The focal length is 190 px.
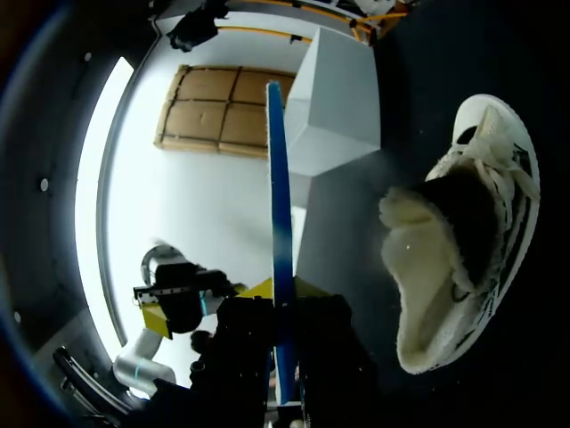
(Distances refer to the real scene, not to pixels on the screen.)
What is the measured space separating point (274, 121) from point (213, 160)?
145.2 centimetres

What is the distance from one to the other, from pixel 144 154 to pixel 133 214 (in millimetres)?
539

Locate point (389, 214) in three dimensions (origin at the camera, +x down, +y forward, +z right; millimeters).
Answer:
(2, 99, 61)

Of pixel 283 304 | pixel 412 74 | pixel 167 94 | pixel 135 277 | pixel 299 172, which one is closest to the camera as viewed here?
pixel 283 304

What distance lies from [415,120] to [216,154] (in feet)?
4.693

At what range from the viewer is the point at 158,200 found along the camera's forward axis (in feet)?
4.326

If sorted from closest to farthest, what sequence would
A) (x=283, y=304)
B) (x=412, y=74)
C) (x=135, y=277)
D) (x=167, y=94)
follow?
(x=283, y=304)
(x=412, y=74)
(x=167, y=94)
(x=135, y=277)

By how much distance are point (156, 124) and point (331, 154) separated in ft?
5.494

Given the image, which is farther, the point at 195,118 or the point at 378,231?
the point at 195,118

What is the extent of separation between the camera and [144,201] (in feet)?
4.249

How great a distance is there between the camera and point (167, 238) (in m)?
1.345

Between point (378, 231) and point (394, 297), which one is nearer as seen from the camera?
point (394, 297)

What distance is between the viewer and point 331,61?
27.0cm

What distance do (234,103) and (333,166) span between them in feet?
3.932

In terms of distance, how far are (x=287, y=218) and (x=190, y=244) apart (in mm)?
1539

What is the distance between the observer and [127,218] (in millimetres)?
1267

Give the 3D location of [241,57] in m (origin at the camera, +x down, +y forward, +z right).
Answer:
(-1.367, 1.231, -0.387)

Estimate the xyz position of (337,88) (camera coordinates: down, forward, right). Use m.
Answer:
(-0.215, 0.272, 0.092)

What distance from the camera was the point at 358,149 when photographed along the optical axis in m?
0.324

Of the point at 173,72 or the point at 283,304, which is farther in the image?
the point at 173,72

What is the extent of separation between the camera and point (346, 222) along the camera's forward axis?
388 millimetres

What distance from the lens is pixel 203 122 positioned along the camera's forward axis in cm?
125.7

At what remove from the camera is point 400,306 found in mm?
190
